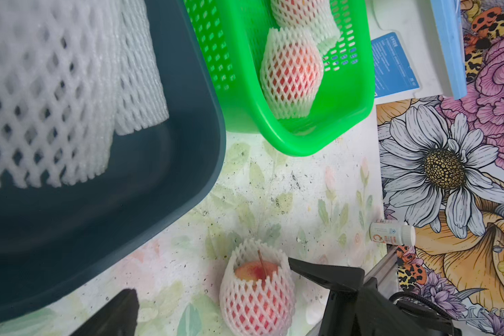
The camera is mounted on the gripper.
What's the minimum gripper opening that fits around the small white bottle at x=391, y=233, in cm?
5 cm

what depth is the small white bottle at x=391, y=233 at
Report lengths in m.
Maybe 0.51 m.

